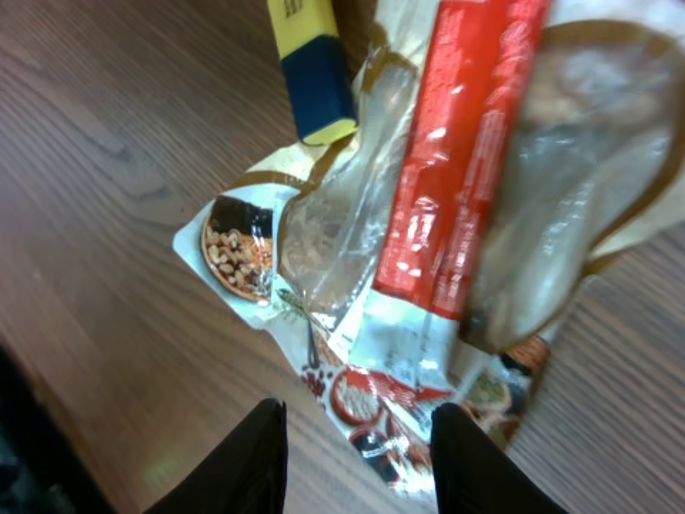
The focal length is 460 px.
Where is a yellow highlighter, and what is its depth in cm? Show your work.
Location: (313, 57)
Opposite edges: (285, 75), (345, 61)
Span in the image = sqrt((345 - 285)^2 + (75 - 61)^2) = 62 px
Physical span ≈ 2.3 cm
Depth = focal length * physical span / span in the image = 460 * 2.3 / 62 = 17.1 cm
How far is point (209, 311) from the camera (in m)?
0.236
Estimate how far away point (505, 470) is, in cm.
6.4
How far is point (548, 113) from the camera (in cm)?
12.4
